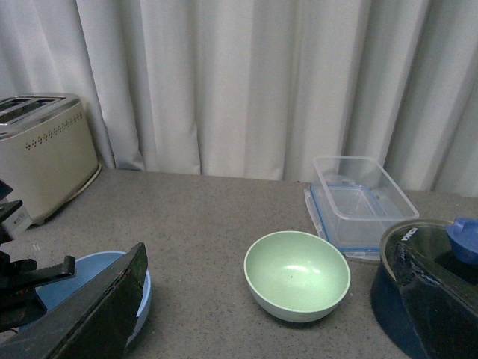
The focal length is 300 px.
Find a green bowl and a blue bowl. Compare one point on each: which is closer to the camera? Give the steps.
Green bowl: pixel (297, 274), depth ≈ 43.2 cm
Blue bowl: pixel (87, 268), depth ≈ 37.3 cm
Depths: 37.3 < 43.2
Closer to the camera: blue bowl
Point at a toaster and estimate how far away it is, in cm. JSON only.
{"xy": [48, 160], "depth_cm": 53.6}
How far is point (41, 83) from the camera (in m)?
0.632
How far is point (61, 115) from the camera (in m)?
0.563
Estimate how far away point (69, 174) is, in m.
0.594
